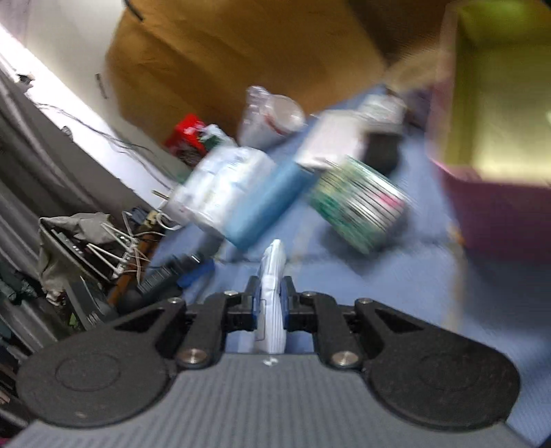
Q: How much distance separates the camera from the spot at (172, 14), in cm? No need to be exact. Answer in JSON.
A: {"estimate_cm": 41}
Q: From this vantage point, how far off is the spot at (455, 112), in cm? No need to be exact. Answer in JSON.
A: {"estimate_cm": 12}
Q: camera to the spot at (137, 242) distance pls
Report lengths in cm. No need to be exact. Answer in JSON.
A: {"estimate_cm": 87}
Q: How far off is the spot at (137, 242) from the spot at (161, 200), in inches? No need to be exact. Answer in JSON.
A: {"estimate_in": 7}
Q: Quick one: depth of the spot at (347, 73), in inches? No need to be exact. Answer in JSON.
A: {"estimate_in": 17}
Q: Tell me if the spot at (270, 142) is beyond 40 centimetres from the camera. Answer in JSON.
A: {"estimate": true}
